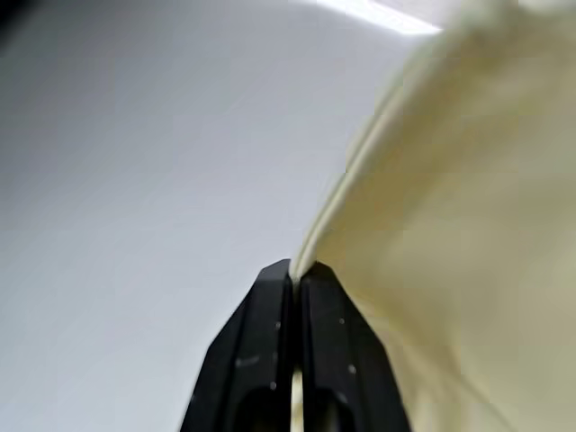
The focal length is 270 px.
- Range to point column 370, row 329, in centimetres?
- 6.3 centimetres
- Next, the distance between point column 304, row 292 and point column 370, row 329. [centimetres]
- 1.9 centimetres
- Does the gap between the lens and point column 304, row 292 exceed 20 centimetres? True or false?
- false
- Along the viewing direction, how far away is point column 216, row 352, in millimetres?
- 62 millimetres
